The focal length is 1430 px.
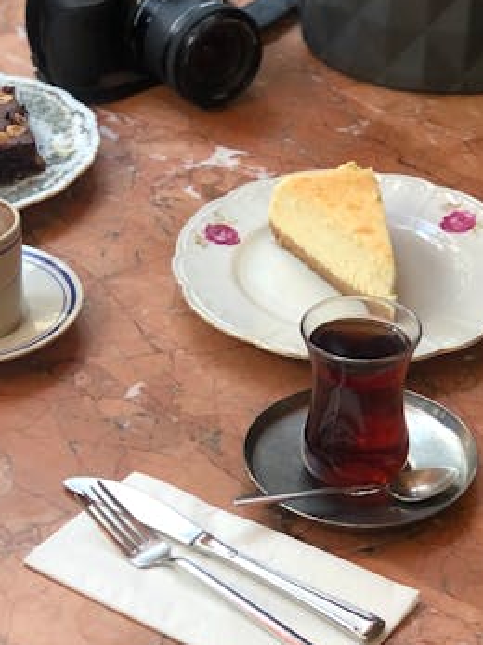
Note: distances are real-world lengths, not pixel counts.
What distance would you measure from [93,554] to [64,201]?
0.46m

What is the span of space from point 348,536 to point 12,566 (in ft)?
0.73

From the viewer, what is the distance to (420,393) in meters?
1.07

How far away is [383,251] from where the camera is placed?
1.15 meters

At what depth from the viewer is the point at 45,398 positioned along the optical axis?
41.8 inches

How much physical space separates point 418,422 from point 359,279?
17 centimetres

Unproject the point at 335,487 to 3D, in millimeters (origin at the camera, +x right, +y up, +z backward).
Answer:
(63, -112, -963)

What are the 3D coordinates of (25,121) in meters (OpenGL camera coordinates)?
(-0.20, 0.18, -1.29)

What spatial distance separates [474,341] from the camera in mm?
1082

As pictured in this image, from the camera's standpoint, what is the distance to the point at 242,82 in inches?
56.0

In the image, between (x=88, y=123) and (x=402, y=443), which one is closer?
(x=402, y=443)

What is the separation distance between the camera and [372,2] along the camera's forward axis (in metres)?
1.41

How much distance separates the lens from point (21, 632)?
87 centimetres

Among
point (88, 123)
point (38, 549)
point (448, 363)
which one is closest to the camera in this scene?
point (38, 549)

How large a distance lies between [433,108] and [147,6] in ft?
0.97

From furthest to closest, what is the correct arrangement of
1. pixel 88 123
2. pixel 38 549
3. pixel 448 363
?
pixel 88 123 > pixel 448 363 > pixel 38 549

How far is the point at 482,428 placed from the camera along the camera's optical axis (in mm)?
1028

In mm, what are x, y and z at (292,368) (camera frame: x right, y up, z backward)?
(39, -36, -1093)

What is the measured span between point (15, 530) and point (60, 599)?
0.07 meters

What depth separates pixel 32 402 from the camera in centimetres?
106

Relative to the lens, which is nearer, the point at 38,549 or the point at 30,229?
the point at 38,549

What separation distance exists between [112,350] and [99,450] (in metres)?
0.12

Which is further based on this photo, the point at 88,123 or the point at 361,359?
the point at 88,123
